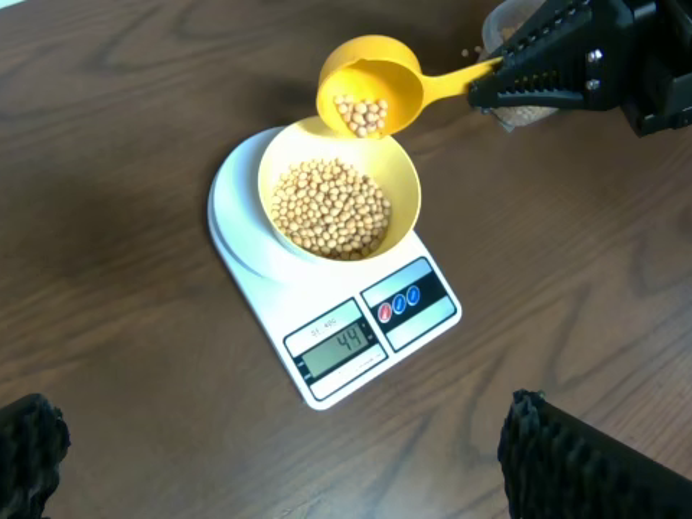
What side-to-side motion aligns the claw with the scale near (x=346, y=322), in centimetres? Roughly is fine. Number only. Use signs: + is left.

-5

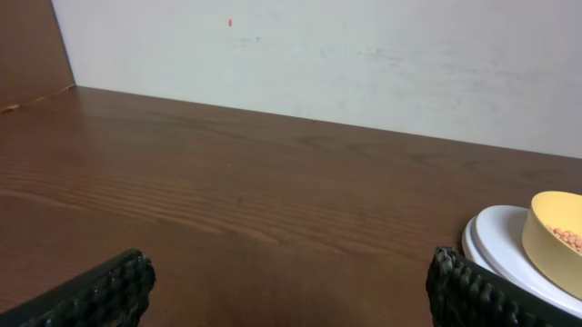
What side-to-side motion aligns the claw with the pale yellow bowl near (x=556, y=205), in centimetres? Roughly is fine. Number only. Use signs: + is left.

-28

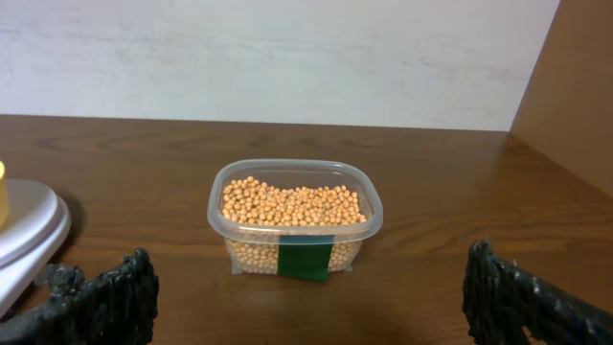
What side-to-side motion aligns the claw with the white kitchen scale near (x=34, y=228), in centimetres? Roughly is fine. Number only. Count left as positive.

24

